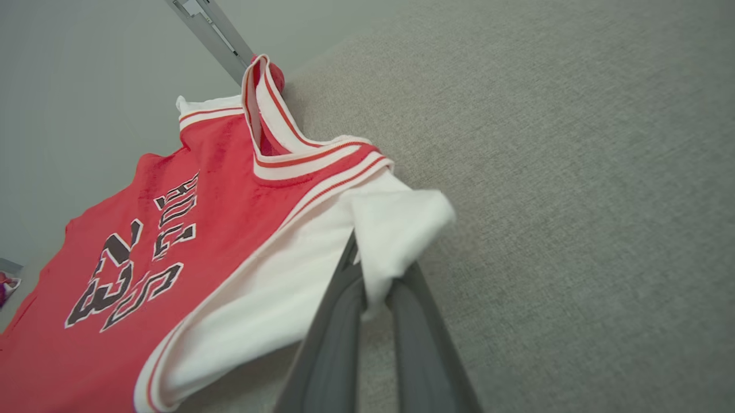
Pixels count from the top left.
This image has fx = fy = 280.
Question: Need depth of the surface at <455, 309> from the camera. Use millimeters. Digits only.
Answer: 123

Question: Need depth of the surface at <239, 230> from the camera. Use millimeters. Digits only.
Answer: 190

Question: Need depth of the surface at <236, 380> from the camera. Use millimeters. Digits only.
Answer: 143

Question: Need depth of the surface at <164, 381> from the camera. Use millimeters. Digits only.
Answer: 127

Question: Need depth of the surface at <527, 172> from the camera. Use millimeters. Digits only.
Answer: 142

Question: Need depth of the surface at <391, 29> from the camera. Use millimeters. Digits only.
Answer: 305

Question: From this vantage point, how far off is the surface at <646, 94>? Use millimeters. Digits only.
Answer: 140

